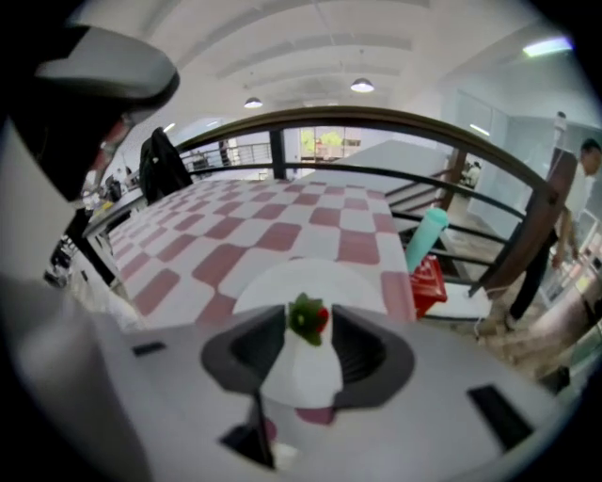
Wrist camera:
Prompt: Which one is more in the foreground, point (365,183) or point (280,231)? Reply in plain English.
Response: Between point (365,183) and point (280,231), the lens is nearest to point (280,231).

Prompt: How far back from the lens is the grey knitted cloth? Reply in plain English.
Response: The camera can't see the grey knitted cloth from here.

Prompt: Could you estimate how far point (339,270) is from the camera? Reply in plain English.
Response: The estimated depth of point (339,270) from the camera is 16.6 cm.

